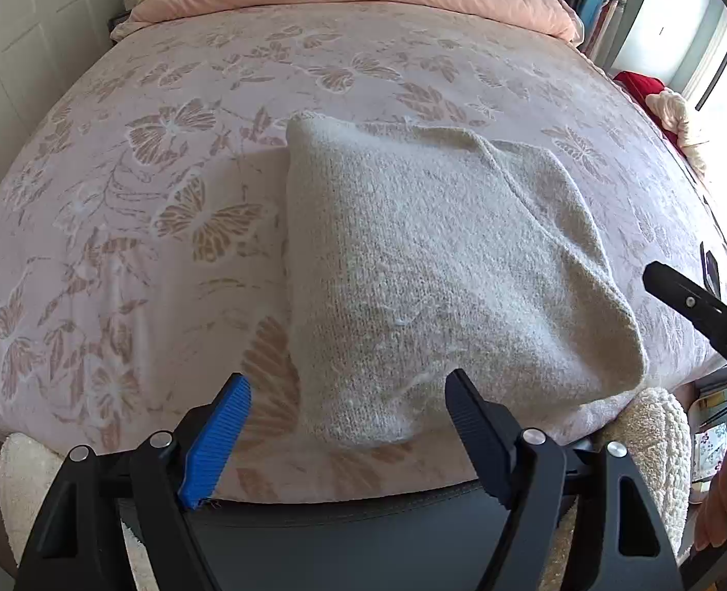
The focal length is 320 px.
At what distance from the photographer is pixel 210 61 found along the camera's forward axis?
381 mm

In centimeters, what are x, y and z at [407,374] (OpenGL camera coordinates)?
(2.0, -3.6, -14.0)

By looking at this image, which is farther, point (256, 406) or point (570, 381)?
point (256, 406)

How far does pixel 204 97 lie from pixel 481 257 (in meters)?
0.40

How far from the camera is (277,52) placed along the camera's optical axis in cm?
40.4

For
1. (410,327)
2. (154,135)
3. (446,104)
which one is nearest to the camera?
(410,327)

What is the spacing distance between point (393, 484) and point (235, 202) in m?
0.26

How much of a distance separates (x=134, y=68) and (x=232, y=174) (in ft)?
1.54

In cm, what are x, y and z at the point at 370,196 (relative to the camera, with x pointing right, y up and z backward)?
(0.4, 5.8, -17.9)

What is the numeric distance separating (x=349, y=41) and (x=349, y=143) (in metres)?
0.43

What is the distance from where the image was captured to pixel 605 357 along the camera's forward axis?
0.549 feet

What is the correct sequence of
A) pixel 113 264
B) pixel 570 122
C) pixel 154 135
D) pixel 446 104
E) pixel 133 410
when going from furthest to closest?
pixel 570 122
pixel 446 104
pixel 154 135
pixel 113 264
pixel 133 410

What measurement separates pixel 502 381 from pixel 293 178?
180mm

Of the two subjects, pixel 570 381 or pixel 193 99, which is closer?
pixel 570 381

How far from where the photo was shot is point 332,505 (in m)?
0.20

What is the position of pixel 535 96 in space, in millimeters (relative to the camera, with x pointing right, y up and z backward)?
(336, 376, -453)

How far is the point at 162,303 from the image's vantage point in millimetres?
204

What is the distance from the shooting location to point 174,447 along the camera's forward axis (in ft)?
0.21

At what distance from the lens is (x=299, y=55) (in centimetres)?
40.2

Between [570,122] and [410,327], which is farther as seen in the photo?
[570,122]

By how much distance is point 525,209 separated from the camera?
0.675 ft

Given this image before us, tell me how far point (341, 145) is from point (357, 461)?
218 millimetres

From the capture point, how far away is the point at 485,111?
1.247ft
